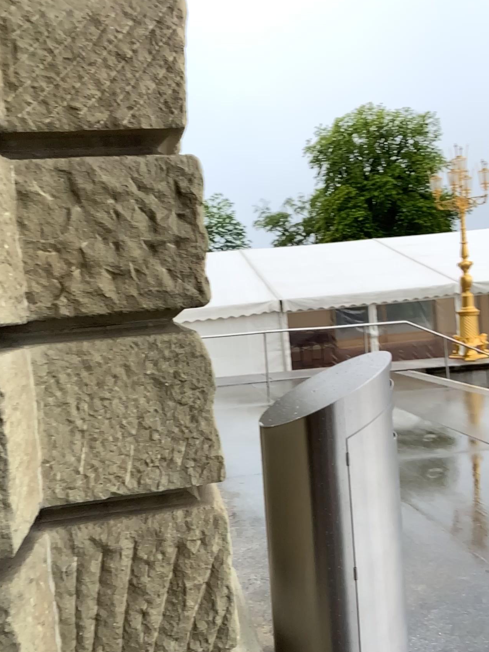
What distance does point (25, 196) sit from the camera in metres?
1.70

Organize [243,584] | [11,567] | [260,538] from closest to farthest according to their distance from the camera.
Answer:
[11,567], [243,584], [260,538]

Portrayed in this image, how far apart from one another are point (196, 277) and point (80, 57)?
67 cm

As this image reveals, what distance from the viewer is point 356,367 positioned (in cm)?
224

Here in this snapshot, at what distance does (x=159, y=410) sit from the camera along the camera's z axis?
1.77 meters

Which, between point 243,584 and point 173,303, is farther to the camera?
point 243,584

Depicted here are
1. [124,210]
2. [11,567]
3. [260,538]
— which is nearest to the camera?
[11,567]

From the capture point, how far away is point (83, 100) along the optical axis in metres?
1.70

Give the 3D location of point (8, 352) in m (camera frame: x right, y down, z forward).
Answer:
(-0.58, 0.07, 1.52)

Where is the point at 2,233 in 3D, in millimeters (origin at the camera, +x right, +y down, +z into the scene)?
(-614, -233, 1583)

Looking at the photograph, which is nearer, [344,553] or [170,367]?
[170,367]

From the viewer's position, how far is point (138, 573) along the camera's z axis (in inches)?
69.2

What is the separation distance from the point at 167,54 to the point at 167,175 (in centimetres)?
34

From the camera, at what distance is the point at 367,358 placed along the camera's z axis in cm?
223

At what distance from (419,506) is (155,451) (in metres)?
2.92

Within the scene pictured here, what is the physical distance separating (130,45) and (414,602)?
2.69 metres

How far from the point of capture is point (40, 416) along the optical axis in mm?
1693

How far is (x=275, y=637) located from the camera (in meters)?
2.30

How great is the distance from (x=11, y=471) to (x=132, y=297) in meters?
0.57

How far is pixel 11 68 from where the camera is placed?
1.69 metres

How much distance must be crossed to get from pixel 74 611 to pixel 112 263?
0.97 metres

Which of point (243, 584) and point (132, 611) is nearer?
point (132, 611)

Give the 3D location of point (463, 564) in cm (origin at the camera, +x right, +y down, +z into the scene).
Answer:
(118, 128, 332)
